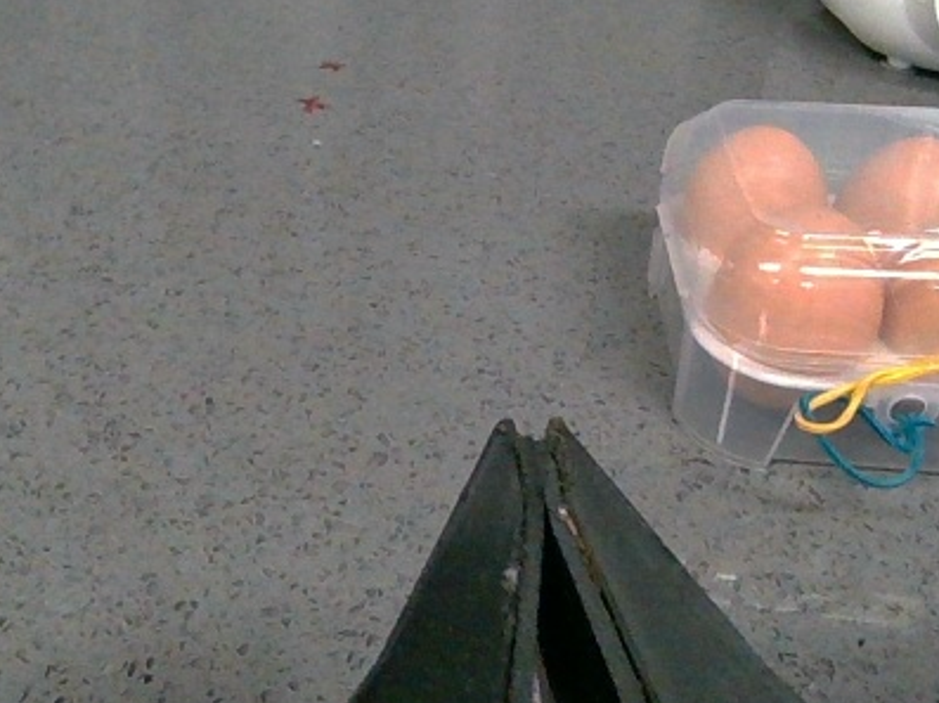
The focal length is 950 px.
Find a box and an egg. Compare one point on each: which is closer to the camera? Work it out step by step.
Box: at (845, 242), depth ≈ 23.4 cm
Egg: at (760, 171), depth ≈ 26.9 cm
Depths: 23.4 < 26.9
Answer: box
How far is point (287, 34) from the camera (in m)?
0.515
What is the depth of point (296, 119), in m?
0.418
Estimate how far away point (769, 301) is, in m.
0.231
